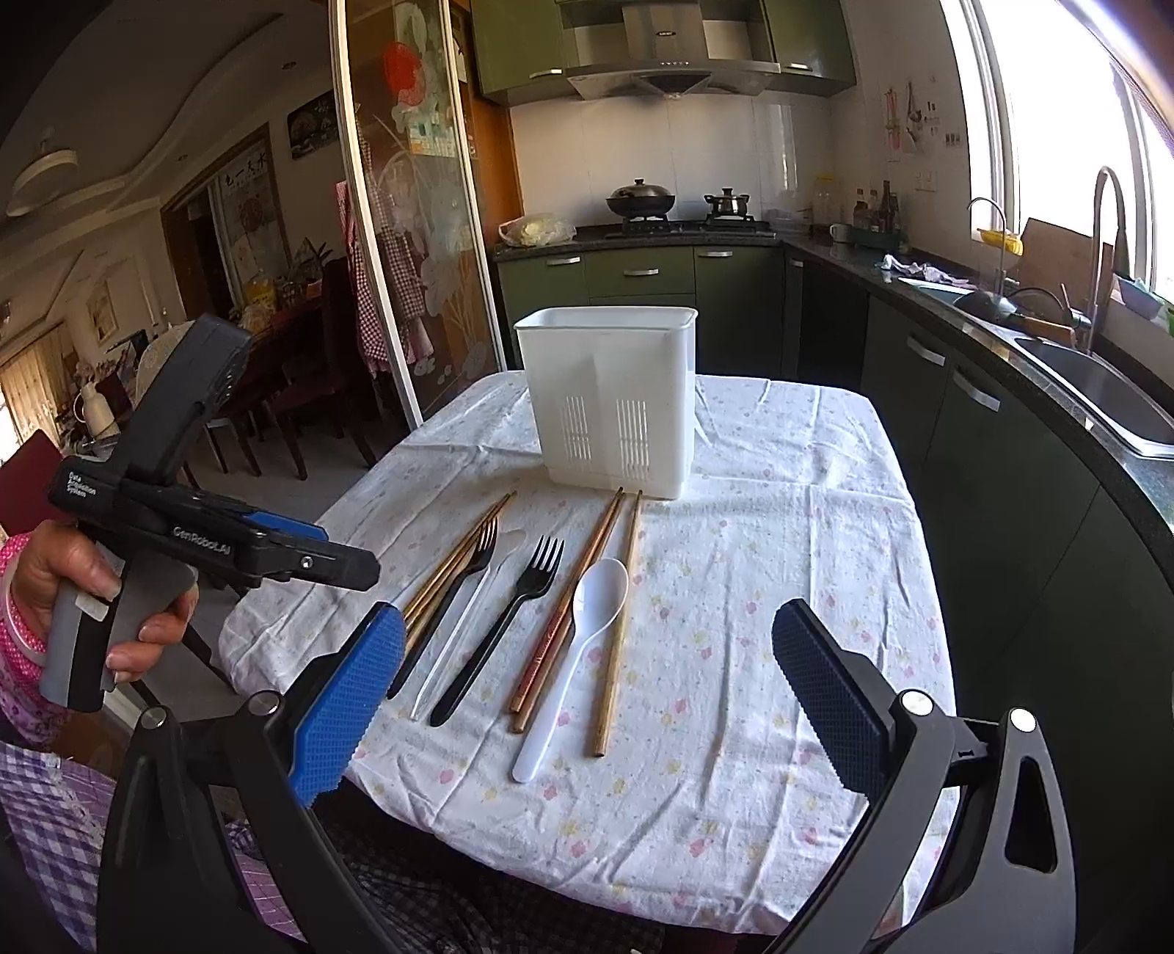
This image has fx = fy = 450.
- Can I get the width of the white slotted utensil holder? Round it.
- 0.14 m
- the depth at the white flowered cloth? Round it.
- 0.30 m
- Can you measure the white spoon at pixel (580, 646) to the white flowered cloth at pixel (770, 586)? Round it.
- 0.14 m
